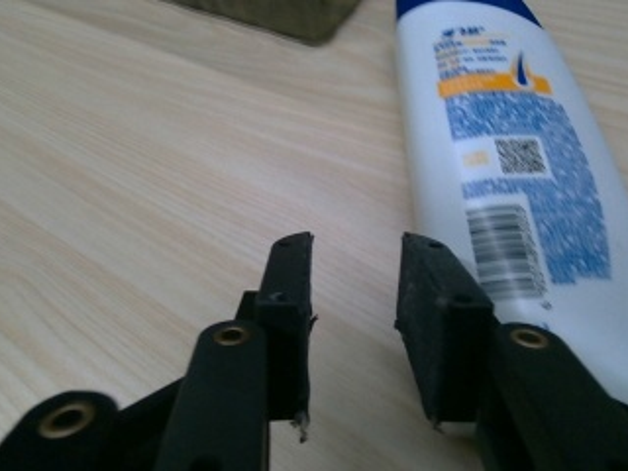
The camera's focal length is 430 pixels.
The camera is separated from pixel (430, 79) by 0.141 meters.
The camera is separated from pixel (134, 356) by 0.146 meters.
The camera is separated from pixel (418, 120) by 0.138 meters.
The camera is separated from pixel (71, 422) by 0.056 meters.
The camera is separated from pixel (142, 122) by 0.201 meters.
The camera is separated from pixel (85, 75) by 0.226 meters.
